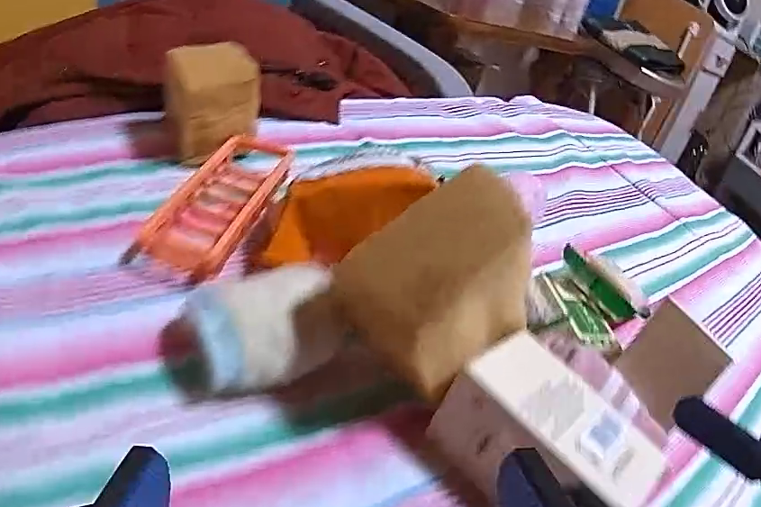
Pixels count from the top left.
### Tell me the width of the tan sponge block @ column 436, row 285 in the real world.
About 8.3 centimetres

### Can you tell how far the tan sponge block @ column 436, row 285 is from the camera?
About 20.3 centimetres

